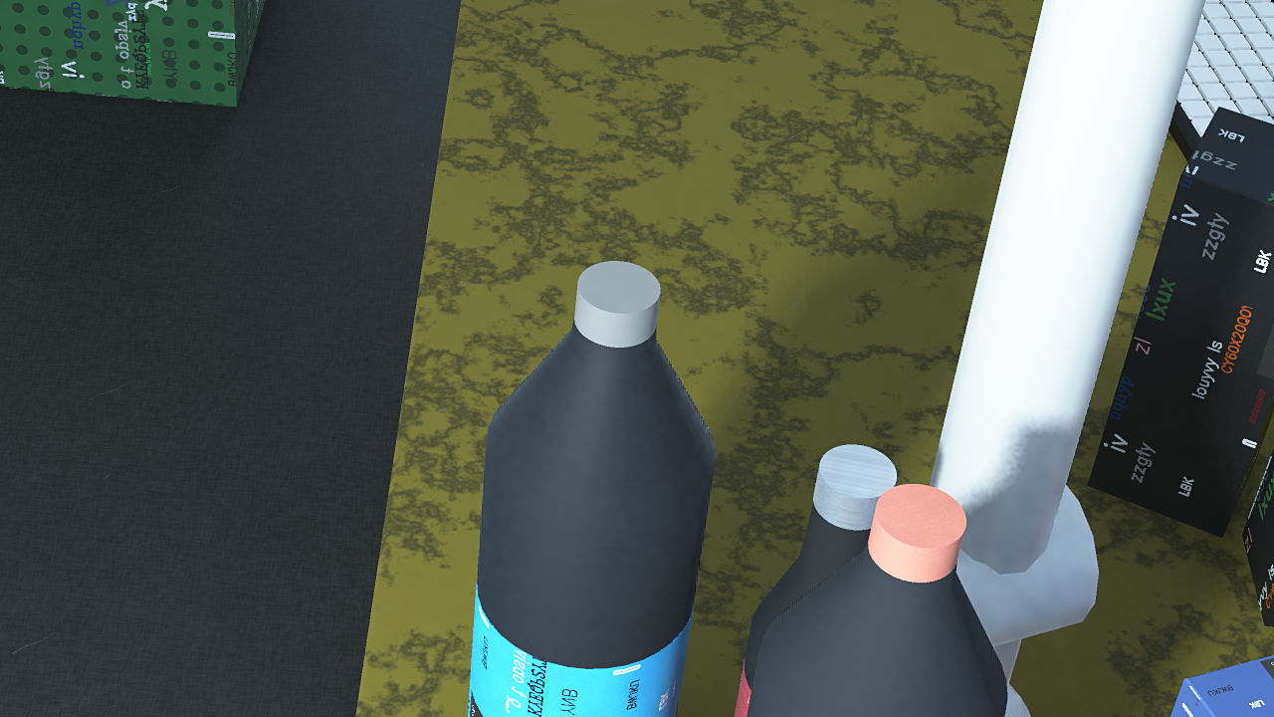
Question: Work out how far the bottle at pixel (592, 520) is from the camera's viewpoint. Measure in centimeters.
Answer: 85.3

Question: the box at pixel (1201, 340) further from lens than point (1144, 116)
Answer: yes

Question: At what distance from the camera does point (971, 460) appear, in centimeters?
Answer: 92.9

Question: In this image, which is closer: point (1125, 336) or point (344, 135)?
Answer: point (1125, 336)

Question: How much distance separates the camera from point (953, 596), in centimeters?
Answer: 77.2

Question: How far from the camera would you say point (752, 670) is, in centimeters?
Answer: 95.0

